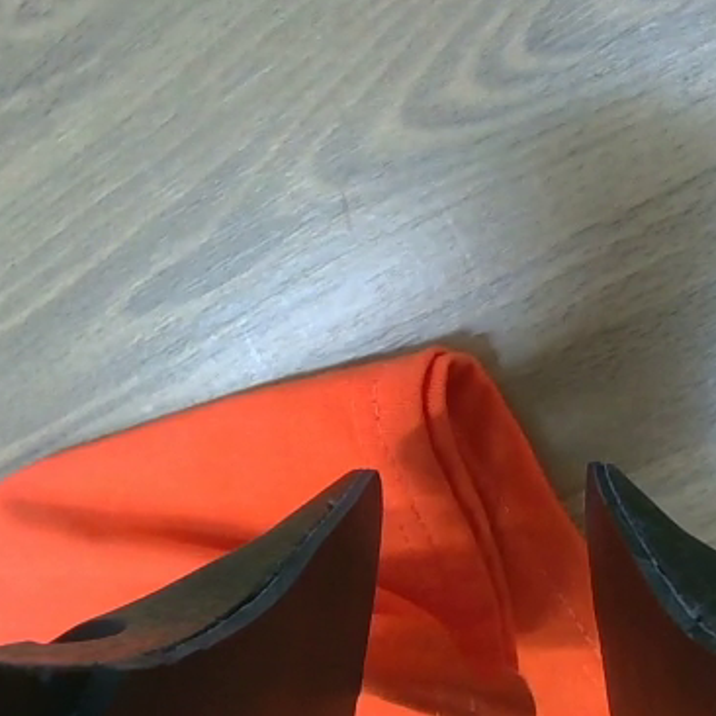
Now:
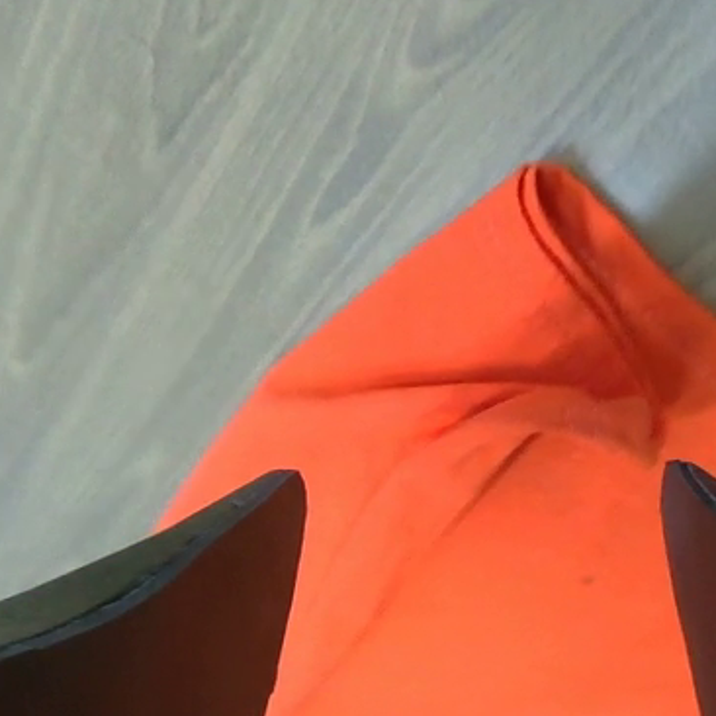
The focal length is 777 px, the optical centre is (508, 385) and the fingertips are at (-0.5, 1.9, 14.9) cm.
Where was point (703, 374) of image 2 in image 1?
[568, 612]
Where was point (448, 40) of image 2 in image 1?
[372, 163]
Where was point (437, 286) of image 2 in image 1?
[280, 438]
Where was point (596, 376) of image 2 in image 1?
[449, 591]
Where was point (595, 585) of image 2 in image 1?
out of view
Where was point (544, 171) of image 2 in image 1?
[455, 359]
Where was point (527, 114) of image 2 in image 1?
[445, 280]
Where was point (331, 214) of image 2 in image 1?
[156, 306]
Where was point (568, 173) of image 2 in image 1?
[480, 367]
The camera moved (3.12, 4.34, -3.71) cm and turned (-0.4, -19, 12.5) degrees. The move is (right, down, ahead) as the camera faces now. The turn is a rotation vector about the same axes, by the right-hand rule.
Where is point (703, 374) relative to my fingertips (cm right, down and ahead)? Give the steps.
Same point in image 1: (568, 612)
Lens distortion: small
Without the rotation = (568, 612) rotated by (0.4, 19, -12.5) degrees = (896, 578)
Disparity in y = 578 - 374 = 204 px
Pixels from centre = 578 - 385 = 193 px
Depth = (focal length * move down - pixels from centre * move ahead) / disparity = (777 * 4.34 - 193 * (-3.71)) / 204 = (3372.18 - (-716.03)) / 204 = 4088.21 / 204 = 20.0 cm
Right of the camera = (x - centre x) * depth / focal length = (703 - 508) * 20.0 / 777 = 5.0 cm
Down from the camera = (y - centre y) * depth / focal length = (374 - 385) * 20.0 / 777 = -0.3 cm
From the fingertips = (right, down, depth) - fingertips = (5.0, -0.3, 20.0) - (-0.5, 1.9, 14.9) = (5.5, -2.2, 5.1) cm
Between the fingers? no
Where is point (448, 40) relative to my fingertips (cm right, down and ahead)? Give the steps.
Same point in image 1: (372, 163)
Lens distortion: small
Without the rotation = (372, 163) rotated by (0.4, 19, -12.5) degrees = (585, 166)
Disparity in x = 585 - 448 = 137 px
Pixels from centre = 585 - 508 = 77 px
Depth = (focal length * move right - pixels from centre * move ahead) / disparity = (777 * 3.12 - 77 * (-3.71)) / 137 = (2424.24 - (-285.67)) / 137 = 2709.91 / 137 = 19.8 cm
Right of the camera = (x - centre x) * depth / focal length = (448 - 508) * 19.8 / 777 = -1.5 cm
Down from the camera = (y - centre y) * depth / focal length = (40 - 385) * 19.8 / 777 = -8.8 cm
From the fingertips = (right, down, depth) - fingertips = (-1.5, -8.8, 19.8) - (-0.5, 1.9, 14.9) = (-1.0, -10.7, 4.9) cm
Between the fingers? no
